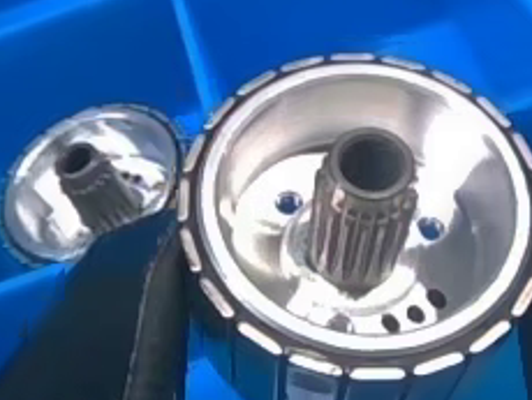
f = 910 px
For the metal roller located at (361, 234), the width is 0.04 metres.
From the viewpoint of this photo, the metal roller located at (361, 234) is 0.09 metres away.
